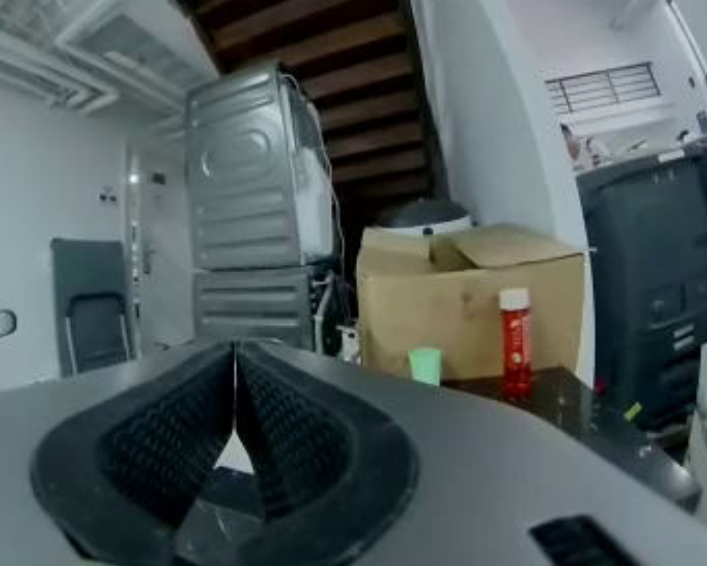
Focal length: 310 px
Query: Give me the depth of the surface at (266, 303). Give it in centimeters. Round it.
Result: 115 centimeters, roughly.
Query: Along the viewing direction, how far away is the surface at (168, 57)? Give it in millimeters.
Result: 1603 millimeters.
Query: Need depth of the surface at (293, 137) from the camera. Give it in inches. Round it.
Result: It's about 42 inches away.
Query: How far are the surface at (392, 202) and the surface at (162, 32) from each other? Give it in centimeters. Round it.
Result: roughly 218 centimeters
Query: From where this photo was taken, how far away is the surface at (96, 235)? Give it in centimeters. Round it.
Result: About 188 centimeters from the camera.
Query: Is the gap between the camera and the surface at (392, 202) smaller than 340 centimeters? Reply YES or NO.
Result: YES
